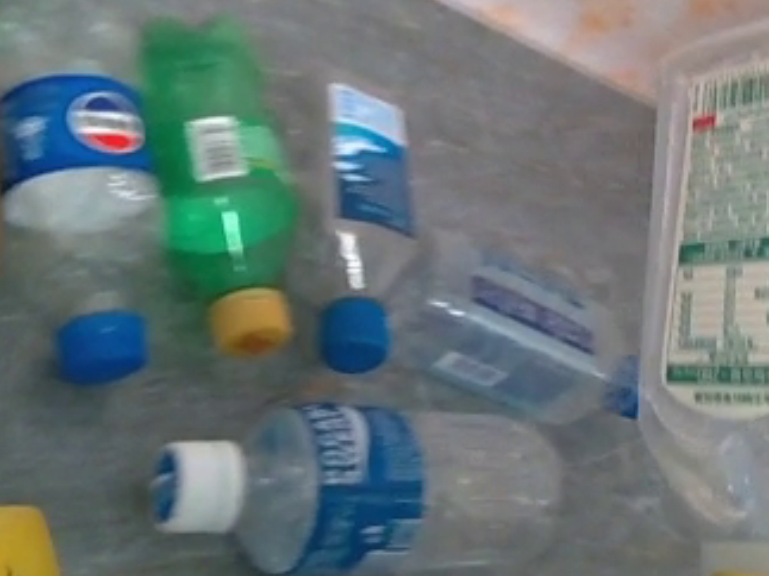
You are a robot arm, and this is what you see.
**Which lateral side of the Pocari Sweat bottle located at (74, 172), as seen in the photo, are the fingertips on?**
right

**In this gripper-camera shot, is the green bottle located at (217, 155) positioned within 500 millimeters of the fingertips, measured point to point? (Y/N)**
Y

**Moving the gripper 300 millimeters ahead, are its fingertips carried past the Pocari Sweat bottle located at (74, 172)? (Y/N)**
Y

